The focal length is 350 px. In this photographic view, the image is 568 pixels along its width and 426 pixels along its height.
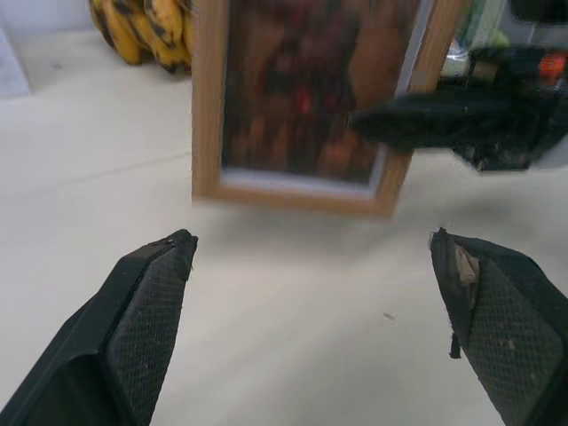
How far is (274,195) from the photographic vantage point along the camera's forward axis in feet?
0.687

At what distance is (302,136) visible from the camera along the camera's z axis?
0.643 ft

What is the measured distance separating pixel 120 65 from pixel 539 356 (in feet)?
1.763

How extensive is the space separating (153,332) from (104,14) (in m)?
0.486

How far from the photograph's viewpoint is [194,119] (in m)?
0.186

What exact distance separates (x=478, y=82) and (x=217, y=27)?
14.3 centimetres

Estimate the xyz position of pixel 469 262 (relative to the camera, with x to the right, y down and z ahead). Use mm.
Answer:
(44, 11, 82)

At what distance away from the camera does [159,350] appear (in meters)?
0.078

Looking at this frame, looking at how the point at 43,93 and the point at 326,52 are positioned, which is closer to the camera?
the point at 326,52

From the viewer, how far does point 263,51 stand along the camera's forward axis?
0.566ft

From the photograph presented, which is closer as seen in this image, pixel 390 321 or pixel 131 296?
pixel 131 296

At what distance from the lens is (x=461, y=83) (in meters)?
0.199

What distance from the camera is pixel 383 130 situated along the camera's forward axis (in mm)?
186

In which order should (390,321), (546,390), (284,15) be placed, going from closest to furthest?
1. (546,390)
2. (284,15)
3. (390,321)

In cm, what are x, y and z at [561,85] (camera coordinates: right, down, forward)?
(13.7, -6.4, 17.0)

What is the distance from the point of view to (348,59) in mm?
176

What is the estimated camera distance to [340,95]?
0.606 ft

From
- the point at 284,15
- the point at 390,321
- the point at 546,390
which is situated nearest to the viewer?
the point at 546,390

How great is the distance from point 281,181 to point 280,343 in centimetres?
9.4

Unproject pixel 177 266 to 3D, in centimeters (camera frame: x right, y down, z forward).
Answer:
(-2.8, 1.4, 9.2)

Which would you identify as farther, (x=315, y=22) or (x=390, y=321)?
(x=390, y=321)

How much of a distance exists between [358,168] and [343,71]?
0.181 ft

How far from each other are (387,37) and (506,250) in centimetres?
13.1
